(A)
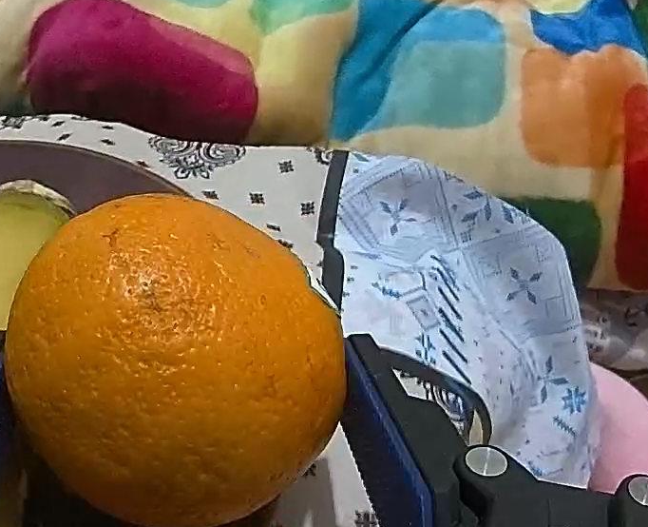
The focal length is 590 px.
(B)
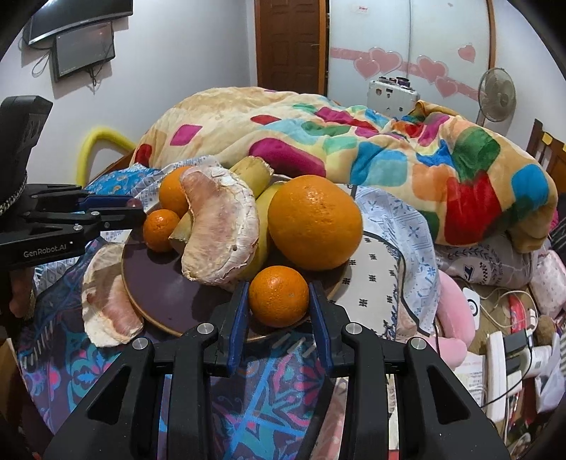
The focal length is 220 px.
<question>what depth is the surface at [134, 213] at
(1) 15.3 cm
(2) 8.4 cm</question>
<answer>1</answer>
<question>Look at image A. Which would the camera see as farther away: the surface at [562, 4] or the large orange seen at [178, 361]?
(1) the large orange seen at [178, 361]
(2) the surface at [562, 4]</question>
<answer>2</answer>
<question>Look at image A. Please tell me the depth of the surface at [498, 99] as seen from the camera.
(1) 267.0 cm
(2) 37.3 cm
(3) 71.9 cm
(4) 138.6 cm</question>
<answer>2</answer>
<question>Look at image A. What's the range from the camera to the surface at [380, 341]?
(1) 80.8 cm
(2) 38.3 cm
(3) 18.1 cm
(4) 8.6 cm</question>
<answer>3</answer>
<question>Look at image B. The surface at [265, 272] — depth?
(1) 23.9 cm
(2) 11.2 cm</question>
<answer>2</answer>
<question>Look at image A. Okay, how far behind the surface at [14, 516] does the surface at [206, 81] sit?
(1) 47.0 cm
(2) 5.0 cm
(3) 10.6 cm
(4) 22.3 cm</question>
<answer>4</answer>
